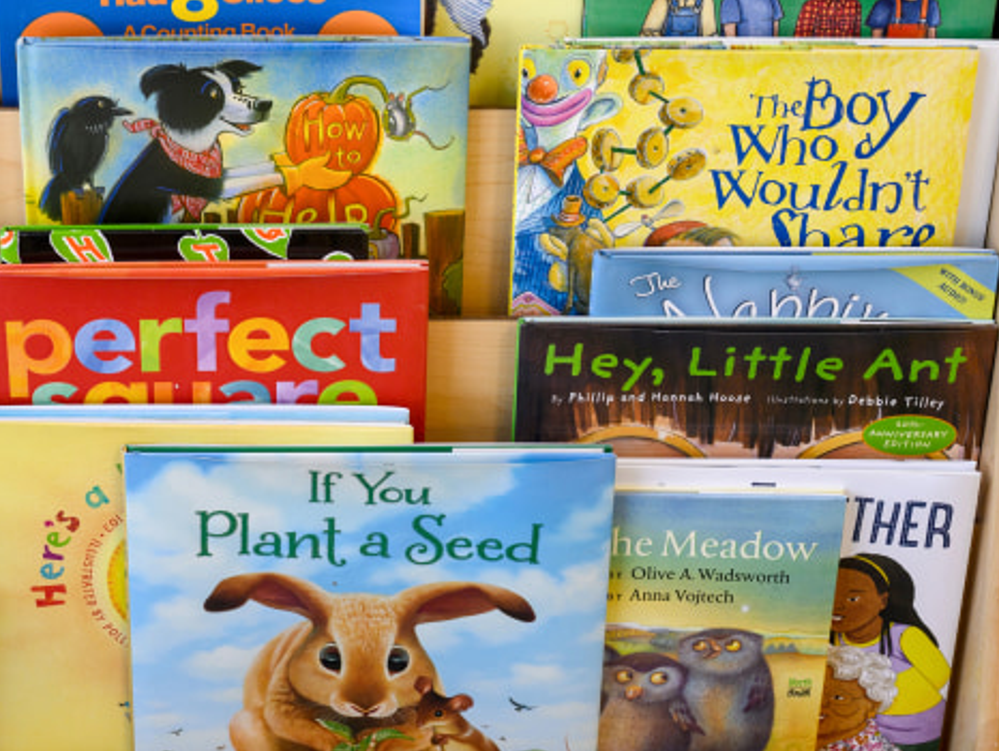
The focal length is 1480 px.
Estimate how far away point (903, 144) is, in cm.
80.7
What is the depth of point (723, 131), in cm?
80.7
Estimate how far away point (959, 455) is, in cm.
83.8
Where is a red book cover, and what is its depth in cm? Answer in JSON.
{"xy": [206, 333], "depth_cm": 81.6}
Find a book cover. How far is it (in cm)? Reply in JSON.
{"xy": [755, 387], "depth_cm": 82.3}
